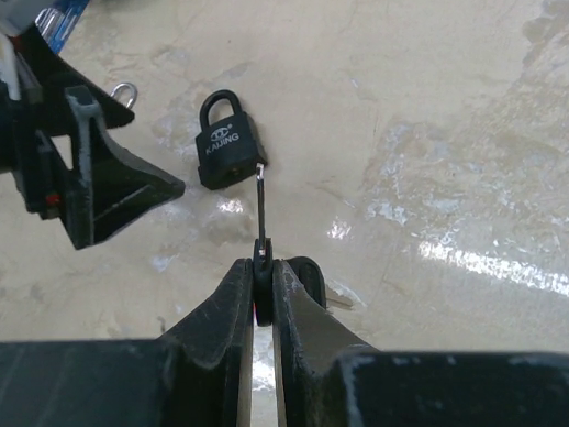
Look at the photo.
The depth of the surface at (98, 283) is 407 millimeters.
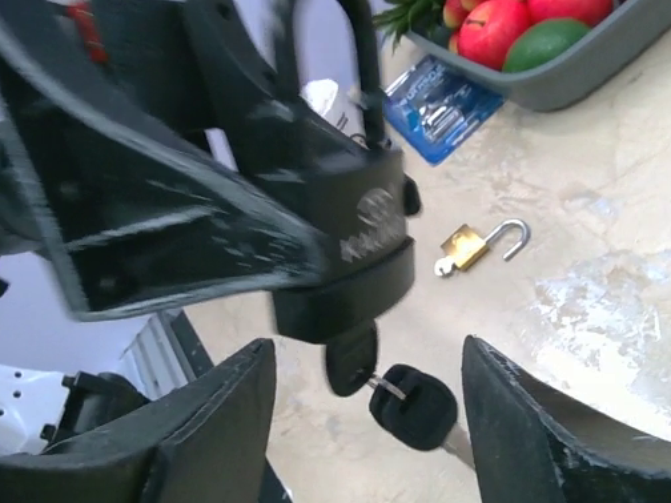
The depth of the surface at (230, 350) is 632 millimeters.
